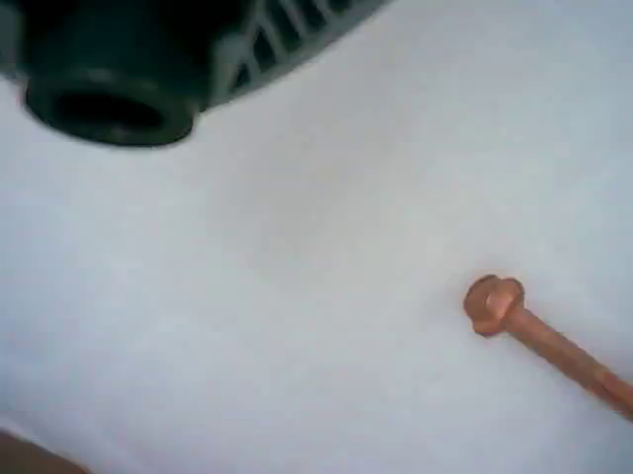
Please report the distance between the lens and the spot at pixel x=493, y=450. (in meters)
~0.260m.
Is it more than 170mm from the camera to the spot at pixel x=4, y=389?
Yes.
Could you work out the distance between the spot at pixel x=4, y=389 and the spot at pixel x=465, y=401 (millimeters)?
~260mm.
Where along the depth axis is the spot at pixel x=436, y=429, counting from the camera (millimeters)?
~260mm.
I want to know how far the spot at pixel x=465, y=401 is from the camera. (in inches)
~10.6in.
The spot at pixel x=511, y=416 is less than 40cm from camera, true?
Yes.
